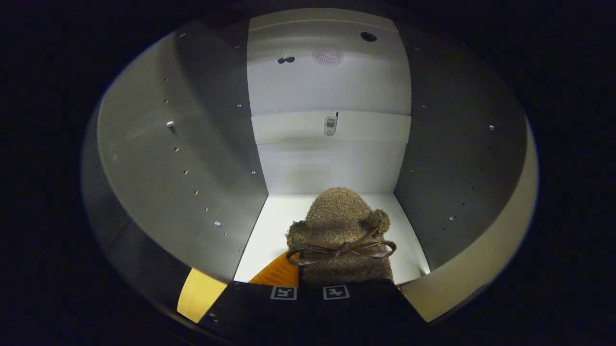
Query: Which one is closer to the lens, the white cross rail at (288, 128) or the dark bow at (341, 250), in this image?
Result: the dark bow
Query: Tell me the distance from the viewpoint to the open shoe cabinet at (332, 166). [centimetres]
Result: ~36 cm
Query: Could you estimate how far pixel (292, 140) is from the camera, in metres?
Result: ~0.33 m
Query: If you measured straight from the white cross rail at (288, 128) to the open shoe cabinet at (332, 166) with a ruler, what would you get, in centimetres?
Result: ~14 cm
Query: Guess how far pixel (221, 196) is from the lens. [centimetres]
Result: ~21 cm
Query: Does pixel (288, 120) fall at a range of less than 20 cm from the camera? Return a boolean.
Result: false
